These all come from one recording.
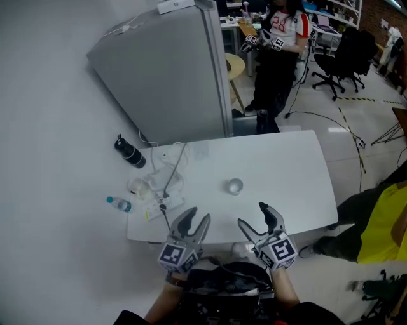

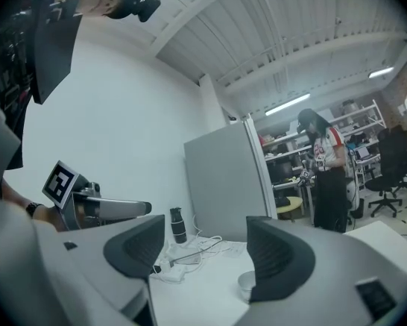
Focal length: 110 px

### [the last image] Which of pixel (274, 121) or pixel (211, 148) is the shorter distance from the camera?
pixel (211, 148)

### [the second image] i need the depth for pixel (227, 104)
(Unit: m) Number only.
1.85

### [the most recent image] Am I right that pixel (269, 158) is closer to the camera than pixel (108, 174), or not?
no

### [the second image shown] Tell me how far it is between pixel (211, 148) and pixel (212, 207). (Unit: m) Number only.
0.42

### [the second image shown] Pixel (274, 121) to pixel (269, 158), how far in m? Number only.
1.24

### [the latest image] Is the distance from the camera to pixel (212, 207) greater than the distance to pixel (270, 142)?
no

